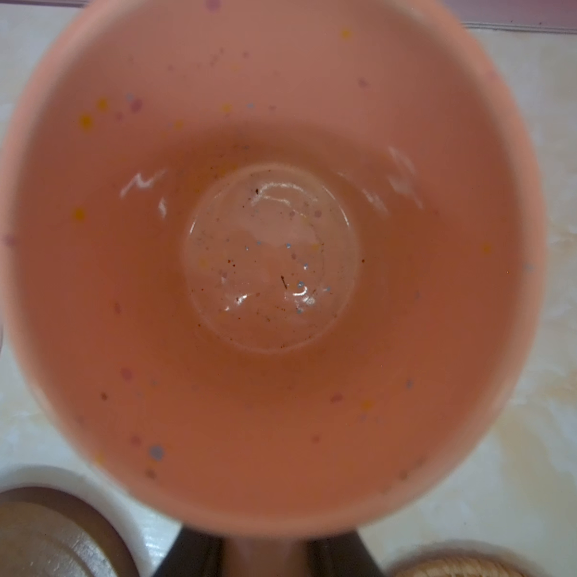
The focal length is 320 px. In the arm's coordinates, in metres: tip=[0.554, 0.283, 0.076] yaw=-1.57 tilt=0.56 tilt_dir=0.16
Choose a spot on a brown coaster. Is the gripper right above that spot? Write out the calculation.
Brown coaster: at (34, 532)
Going straight down, the gripper lands at: (273, 403)
Error right in the picture ≈ -0.108 m
Error up in the picture ≈ -0.053 m
Picture right, in the arm's axes = (cos(yaw), sin(yaw)) = (cos(-1.57), sin(-1.57)) = (0.001, -1.000)
Picture up, in the arm's axes = (-sin(yaw), cos(yaw)) = (1.000, 0.001)
Move = error right * picture right + error up * picture up = -0.108 * (0.001, -1.000) + (-0.053) * (1.000, 0.001) = (-0.053, 0.108) m
Goal = tip + move = (0.554, 0.283) + (-0.053, 0.108) = (0.501, 0.391) m
Length of the move = sqrt((-0.053)^2 + 0.108^2) = 0.120 m
Lined up (within 0.02 m)? 0.120 >= 0.02, so no
